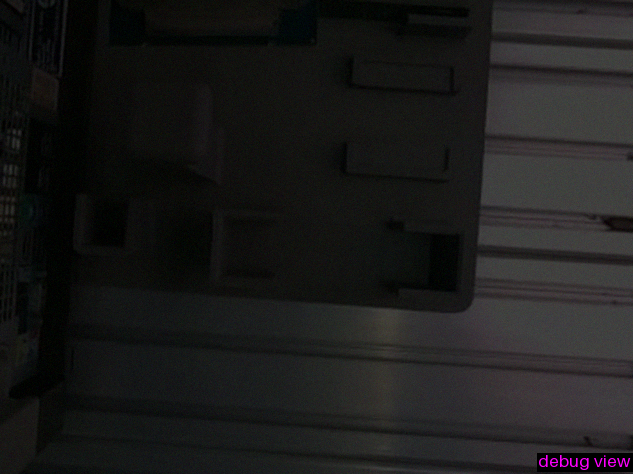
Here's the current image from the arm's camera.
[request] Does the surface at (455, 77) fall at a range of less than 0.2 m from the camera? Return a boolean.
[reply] false
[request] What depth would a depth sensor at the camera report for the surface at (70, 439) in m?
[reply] Looks like 0.385 m.
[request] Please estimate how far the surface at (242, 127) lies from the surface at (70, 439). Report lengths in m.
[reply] It comes to 0.197 m.
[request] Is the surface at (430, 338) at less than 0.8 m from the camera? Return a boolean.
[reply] true
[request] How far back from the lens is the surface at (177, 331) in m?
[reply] About 0.388 m.
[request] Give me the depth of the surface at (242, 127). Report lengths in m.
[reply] That's 0.383 m.
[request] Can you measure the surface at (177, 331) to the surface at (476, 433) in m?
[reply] It comes to 0.174 m.
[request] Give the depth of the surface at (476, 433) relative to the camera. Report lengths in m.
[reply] 0.399 m, roughly.
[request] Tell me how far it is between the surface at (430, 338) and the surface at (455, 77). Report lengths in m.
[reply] About 0.141 m, straight-line.
